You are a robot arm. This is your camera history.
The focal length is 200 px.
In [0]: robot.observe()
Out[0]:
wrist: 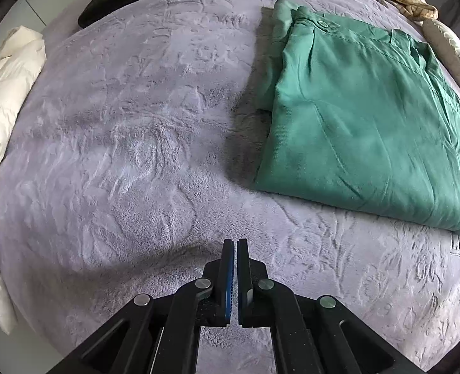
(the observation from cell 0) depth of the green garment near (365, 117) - 36.3 cm
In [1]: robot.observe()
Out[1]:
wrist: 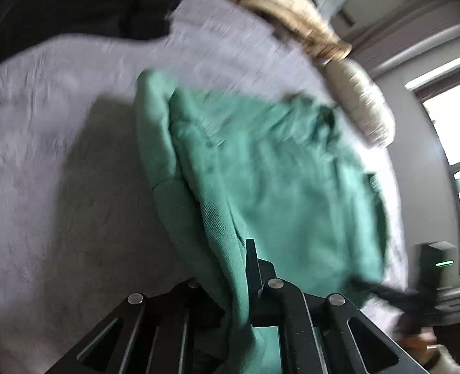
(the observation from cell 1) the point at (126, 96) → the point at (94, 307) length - 15.6 cm
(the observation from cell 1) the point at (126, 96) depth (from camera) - 13.1 cm
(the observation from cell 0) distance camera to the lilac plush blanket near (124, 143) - 42.9 cm
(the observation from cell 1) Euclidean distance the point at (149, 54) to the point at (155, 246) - 17.9 cm
